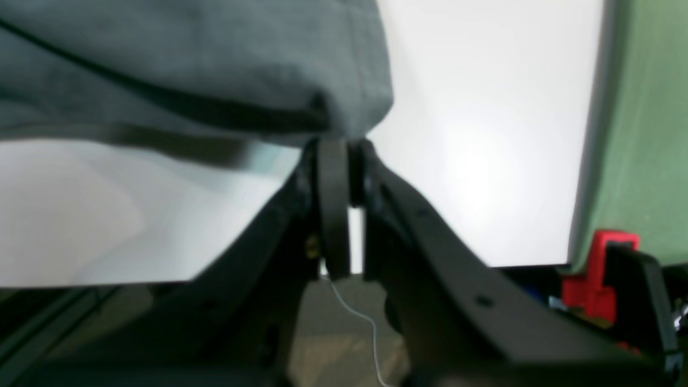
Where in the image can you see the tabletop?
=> [478, 119]
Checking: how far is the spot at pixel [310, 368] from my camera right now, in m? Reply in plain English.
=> The depth is 1.014 m.
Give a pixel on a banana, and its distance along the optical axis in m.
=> I don't see any banana in this image.
